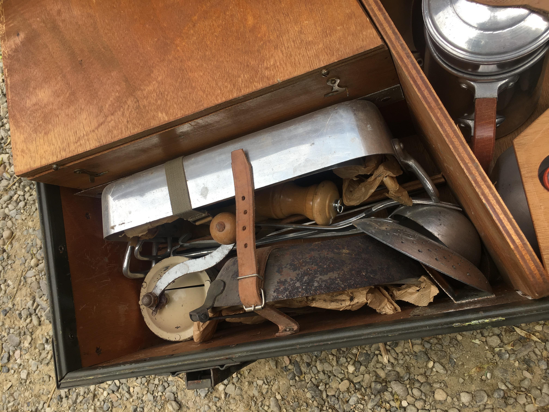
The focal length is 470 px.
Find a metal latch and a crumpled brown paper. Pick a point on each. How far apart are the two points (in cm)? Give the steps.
Metal latch: at (90, 173), depth ≈ 61.2 cm
Crumpled brown paper: at (372, 183), depth ≈ 56.7 cm
Offset in the image plane ≈ 35.8 cm
Depth offset = 61.2 - 56.7 = 4.5 cm
Distance = √(offset in the image plane² + depth offset²) = √(35.8² + 4.5²) = 36.1 cm
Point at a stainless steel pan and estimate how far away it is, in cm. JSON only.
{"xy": [266, 160], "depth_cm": 54.5}
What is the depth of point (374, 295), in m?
0.56
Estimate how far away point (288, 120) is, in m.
0.57
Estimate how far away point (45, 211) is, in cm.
63.1
